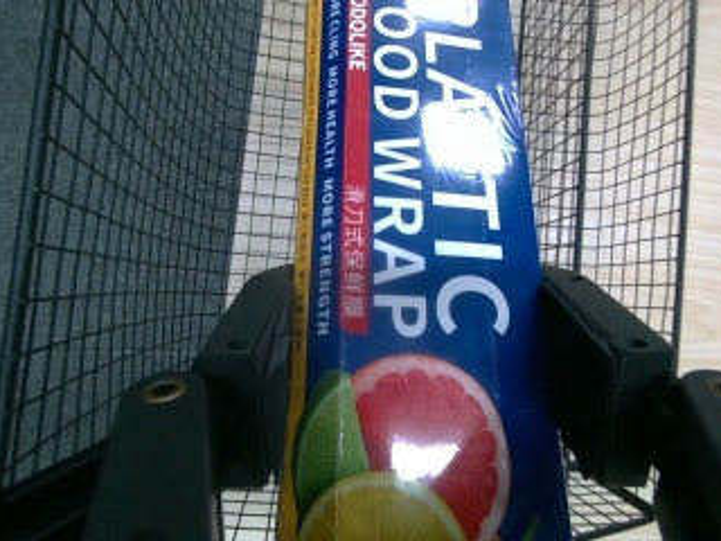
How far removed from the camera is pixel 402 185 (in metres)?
0.087

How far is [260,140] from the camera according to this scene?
0.348 meters

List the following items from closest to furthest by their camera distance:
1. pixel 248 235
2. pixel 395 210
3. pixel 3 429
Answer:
pixel 395 210 < pixel 3 429 < pixel 248 235

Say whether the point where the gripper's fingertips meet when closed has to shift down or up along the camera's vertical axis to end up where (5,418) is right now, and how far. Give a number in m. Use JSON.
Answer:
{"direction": "down", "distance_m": 0.027}

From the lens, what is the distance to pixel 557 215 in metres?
0.362

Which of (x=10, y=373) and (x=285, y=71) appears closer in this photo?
(x=10, y=373)

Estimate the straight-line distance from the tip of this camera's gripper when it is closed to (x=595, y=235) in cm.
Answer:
30.5

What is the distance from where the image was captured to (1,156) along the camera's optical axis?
1.015m

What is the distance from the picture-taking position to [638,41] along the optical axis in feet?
1.204

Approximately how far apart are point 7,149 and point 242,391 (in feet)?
3.992

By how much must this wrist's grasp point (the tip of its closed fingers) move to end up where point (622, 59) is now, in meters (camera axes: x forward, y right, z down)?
(0.258, 0.191, -0.169)

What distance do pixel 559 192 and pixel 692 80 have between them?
12.1cm

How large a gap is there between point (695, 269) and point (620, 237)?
65mm

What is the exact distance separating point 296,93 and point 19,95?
3.201 feet

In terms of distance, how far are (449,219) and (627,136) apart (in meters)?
0.352

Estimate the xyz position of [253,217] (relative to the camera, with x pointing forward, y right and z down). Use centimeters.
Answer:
(34.6, -7.5, -3.7)

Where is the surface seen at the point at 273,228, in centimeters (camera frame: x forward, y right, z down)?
(34.7, -6.1, -2.9)

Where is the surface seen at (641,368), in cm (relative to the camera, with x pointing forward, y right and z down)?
(7.0, 4.0, 1.4)

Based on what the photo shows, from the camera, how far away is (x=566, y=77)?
0.365 m

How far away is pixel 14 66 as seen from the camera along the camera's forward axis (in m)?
1.024

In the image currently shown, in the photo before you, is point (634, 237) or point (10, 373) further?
point (634, 237)

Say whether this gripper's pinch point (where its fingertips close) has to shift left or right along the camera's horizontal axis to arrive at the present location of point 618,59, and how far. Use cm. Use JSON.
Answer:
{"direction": "right", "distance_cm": 18.7}

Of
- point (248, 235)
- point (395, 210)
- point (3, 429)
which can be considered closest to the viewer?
point (395, 210)

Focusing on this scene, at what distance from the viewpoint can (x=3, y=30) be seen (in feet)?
3.364

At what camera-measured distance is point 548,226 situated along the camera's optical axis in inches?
14.23
